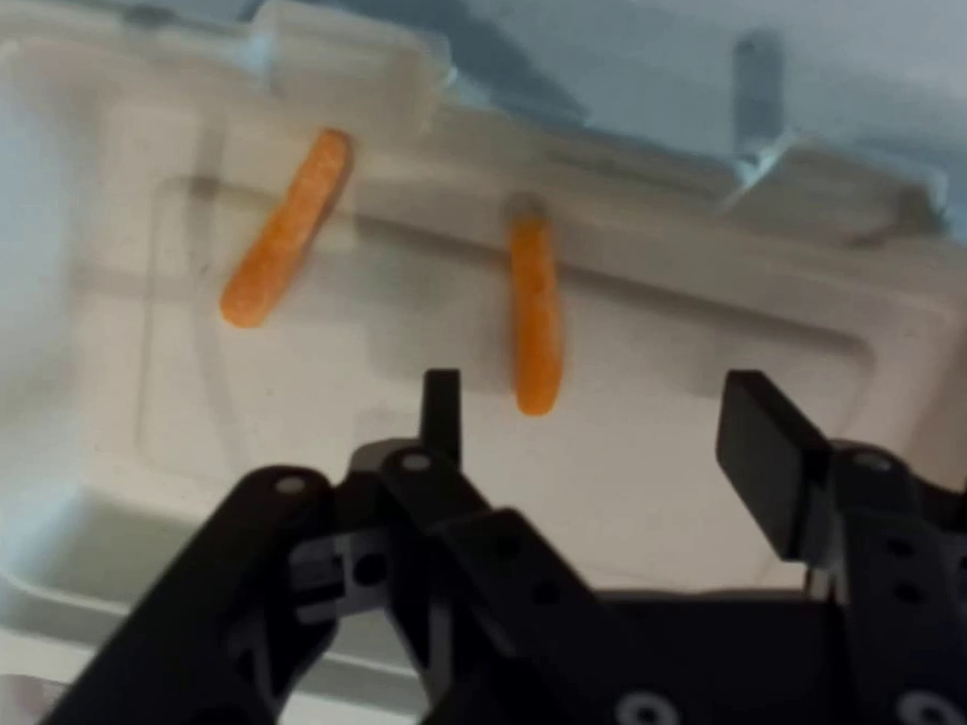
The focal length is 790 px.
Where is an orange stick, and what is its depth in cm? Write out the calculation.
Pixel: (259, 284)
Edge pixels: (233, 323), (347, 139)
Apparent size = √((347 − 233)² + (323 − 139)²) = 216 px
Real size ≈ 4.5 cm
Distance = focal length × real size / apparent size = 790 × 4.5 / 216 = 16.5 cm
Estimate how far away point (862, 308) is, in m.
0.168
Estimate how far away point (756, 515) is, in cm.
15.0
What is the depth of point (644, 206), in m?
0.157
